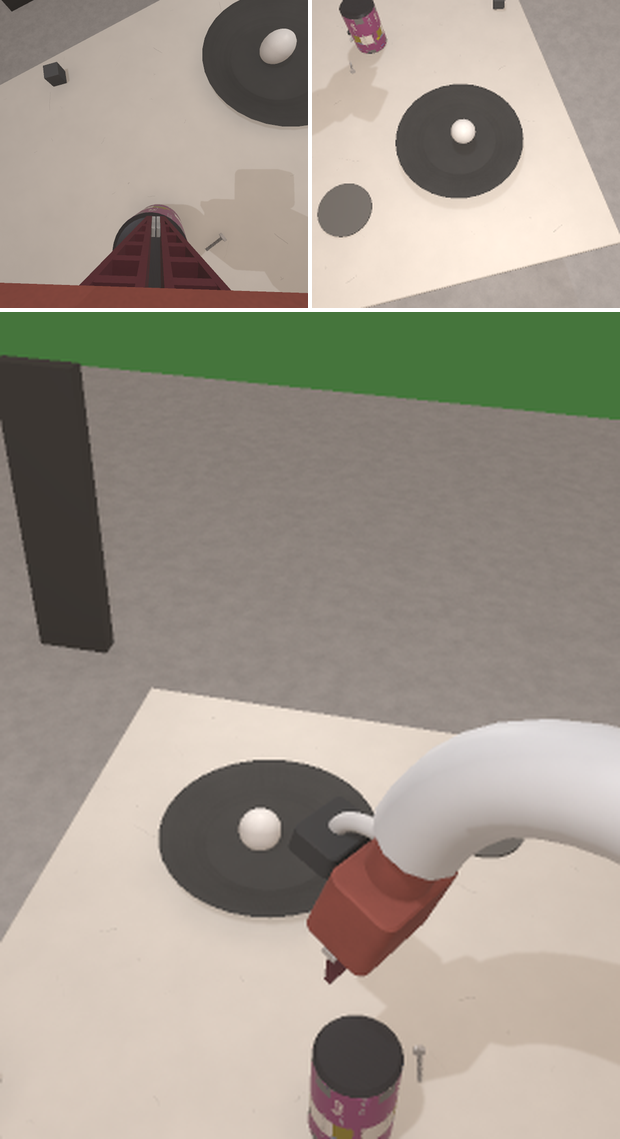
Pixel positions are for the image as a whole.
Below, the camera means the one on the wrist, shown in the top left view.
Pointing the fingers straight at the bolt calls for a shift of 3.4 inches to the right and 3.5 inches down.
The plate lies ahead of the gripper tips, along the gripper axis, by 8.0 inches.
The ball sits 12.3 inches from the gripper's fingertips.
